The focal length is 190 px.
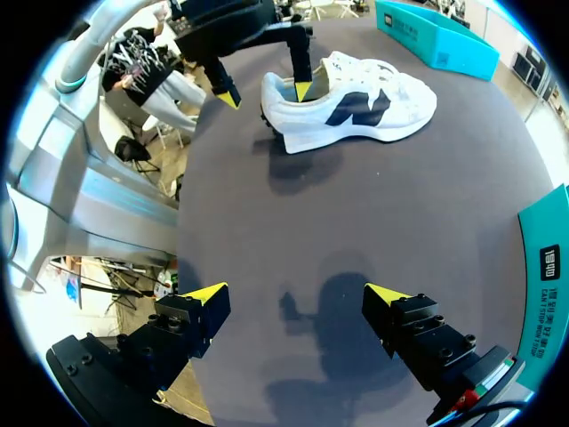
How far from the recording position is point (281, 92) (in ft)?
0.726

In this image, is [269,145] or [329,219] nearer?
[329,219]

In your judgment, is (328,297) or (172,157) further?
(172,157)

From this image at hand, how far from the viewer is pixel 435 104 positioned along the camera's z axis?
7.80 inches

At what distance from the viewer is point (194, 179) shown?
333mm

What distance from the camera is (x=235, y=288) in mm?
251

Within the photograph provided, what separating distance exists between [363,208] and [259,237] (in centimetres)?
14.9

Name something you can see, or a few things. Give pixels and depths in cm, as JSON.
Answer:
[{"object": "shoe", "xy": [355, 107], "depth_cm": 20.4}]

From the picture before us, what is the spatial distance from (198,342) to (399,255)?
226 millimetres

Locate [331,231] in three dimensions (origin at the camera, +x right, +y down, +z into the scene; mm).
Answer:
(44, 17, 239)

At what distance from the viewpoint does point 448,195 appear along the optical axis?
0.674 ft

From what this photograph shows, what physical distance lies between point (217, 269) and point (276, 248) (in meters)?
0.105

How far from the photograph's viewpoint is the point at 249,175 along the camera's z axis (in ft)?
0.972

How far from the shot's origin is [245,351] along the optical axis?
0.221 m

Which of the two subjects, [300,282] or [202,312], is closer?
[202,312]

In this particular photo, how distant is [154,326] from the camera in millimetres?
53

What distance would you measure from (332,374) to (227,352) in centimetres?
16.5

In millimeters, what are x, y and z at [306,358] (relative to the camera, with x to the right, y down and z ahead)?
(13, 188, 200)
